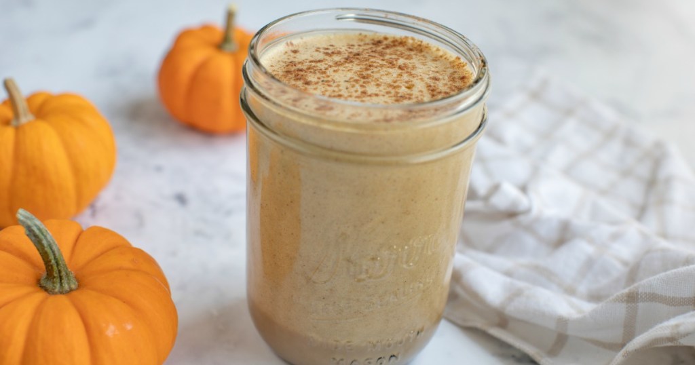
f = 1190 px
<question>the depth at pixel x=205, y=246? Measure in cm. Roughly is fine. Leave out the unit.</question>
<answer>49</answer>
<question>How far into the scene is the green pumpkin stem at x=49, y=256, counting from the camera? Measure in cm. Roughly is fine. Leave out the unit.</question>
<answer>39</answer>
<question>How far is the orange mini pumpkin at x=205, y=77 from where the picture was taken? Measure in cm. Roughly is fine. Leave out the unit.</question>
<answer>56</answer>
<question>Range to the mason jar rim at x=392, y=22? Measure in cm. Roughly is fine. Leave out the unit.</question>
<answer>43</answer>
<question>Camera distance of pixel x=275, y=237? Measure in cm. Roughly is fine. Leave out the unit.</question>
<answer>40</answer>
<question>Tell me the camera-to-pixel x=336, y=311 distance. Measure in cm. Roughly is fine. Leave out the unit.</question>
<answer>40</answer>
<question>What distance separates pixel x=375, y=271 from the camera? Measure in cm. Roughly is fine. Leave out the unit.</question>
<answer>39</answer>
